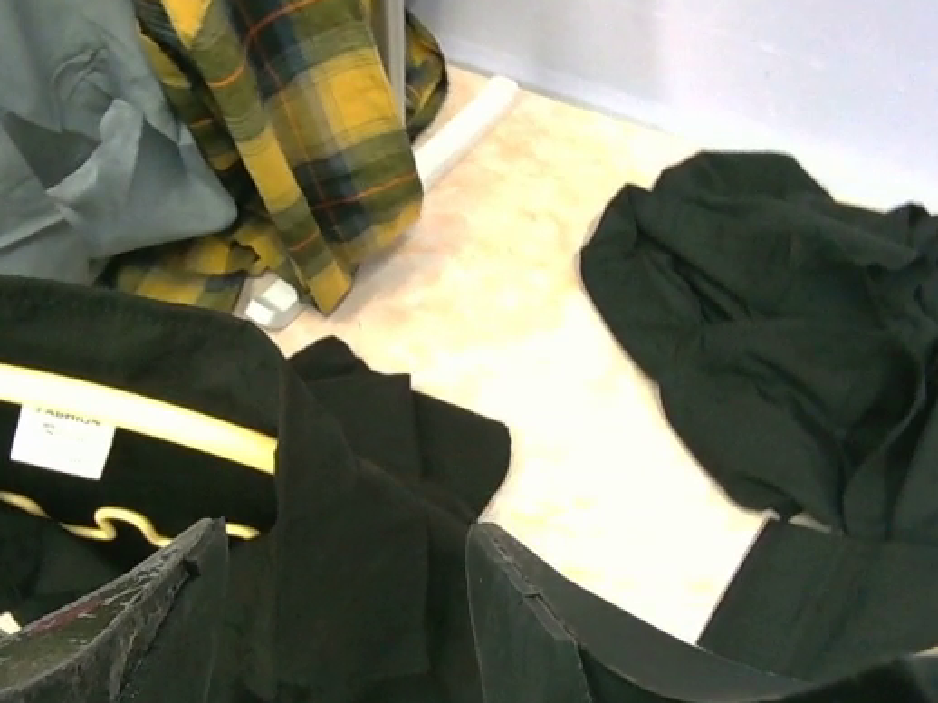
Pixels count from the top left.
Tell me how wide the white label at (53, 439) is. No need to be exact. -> 3 cm.
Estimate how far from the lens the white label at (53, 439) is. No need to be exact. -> 23 cm.
